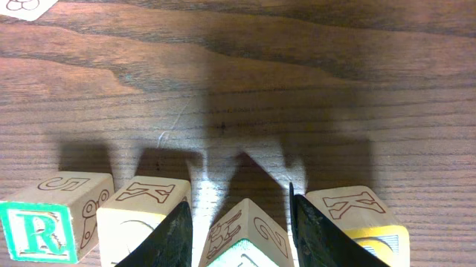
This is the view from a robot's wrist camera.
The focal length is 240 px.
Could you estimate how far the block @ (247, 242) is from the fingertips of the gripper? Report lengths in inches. Approximately 0.4 inches.
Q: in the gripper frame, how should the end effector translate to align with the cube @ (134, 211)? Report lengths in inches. Left 1.5 inches / up 0.3 inches.
